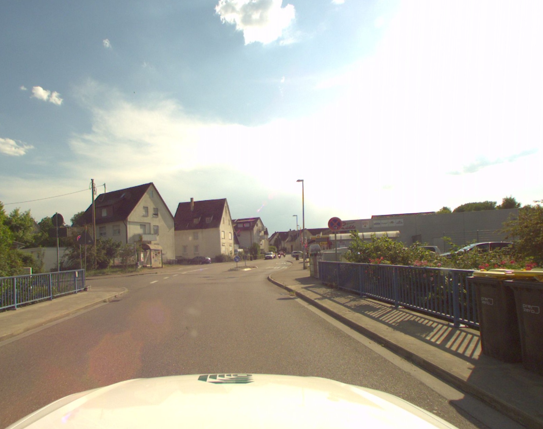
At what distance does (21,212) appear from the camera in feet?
132

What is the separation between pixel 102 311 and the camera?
338 inches

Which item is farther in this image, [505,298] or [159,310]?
[159,310]

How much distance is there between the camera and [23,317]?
7.43m

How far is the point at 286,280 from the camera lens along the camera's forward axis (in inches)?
648

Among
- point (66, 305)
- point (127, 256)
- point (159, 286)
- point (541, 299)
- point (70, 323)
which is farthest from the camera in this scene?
point (127, 256)

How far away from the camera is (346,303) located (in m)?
8.80

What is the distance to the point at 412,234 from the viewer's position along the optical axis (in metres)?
37.7

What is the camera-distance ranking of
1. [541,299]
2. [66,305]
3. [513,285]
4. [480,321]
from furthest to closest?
1. [66,305]
2. [480,321]
3. [513,285]
4. [541,299]

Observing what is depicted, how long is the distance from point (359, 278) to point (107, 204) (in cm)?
4329

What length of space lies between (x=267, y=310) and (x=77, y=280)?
937 cm

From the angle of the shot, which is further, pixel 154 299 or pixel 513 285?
pixel 154 299

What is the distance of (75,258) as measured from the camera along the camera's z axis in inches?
1074

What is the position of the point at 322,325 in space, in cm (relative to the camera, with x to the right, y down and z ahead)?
(97, 221, 669)

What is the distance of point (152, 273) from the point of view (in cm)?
2680

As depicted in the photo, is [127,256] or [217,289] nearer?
[217,289]

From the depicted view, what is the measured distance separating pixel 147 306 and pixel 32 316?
2.98m

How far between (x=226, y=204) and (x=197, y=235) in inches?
374

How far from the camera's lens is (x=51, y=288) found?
430 inches

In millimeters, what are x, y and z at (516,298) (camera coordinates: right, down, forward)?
(2758, 972, 4197)

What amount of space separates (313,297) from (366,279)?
1.59m

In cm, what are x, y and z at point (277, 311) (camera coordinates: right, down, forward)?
(10, 241, 821)

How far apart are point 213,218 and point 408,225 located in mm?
36610
